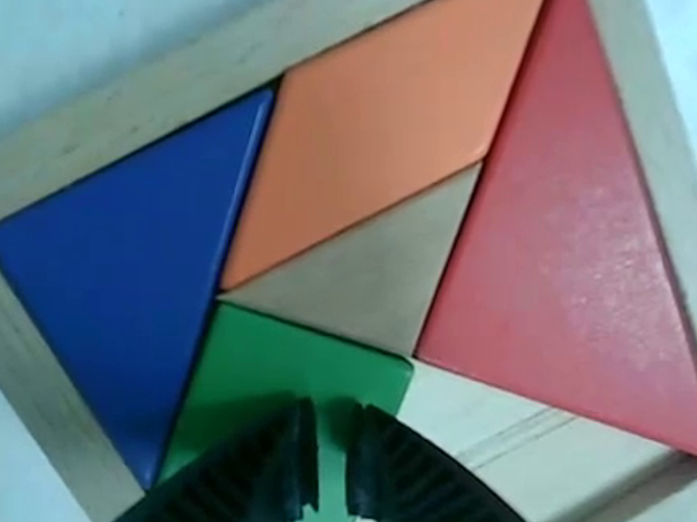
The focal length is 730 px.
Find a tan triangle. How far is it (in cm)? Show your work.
Location: (361, 288)
Endpoints: (350, 230), (412, 351)
Apparent span = sqrt((412 - 350)^2 + (351 - 230)^2) = 136 px
Physical span ≈ 2.3 cm
Depth = focal length * physical span / apparent span = 730 * 2.3 / 136 = 12.3 cm
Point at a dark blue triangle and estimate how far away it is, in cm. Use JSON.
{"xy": [110, 262], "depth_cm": 11.2}
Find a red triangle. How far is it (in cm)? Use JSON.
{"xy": [555, 311], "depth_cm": 13.0}
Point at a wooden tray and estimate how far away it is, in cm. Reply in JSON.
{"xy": [634, 493], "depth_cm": 14.8}
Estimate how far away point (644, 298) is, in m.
0.134
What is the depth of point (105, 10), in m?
0.113
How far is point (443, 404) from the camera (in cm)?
13.6
